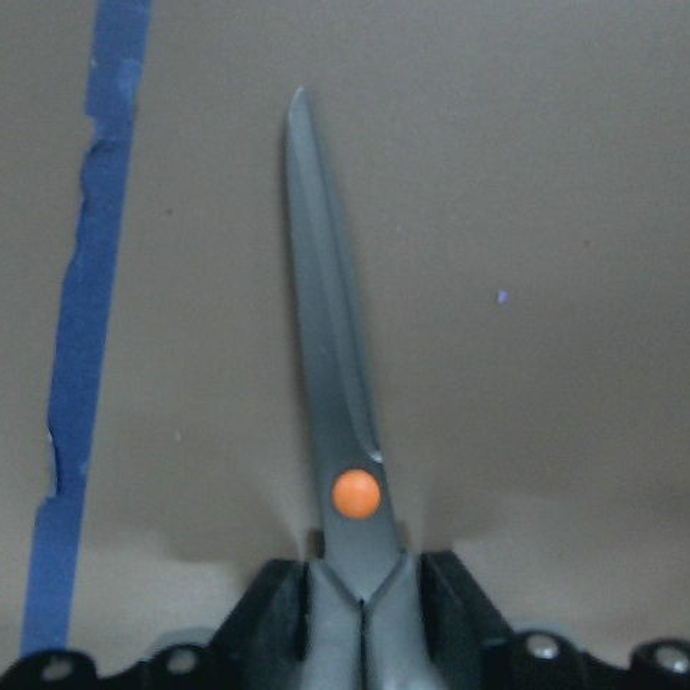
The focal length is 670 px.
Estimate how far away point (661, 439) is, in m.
0.15
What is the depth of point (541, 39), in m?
0.13
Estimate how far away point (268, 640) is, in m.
0.12
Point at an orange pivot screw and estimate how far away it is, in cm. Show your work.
Pixel: (357, 492)
Endpoints: (356, 469), (356, 518)
Apparent size = 518 − 469 = 49 px
Physical size ≈ 1.0 cm
Distance from the camera = focal length × physical size ÷ apparent size = 670 × 1.0 ÷ 49 = 13.7 cm
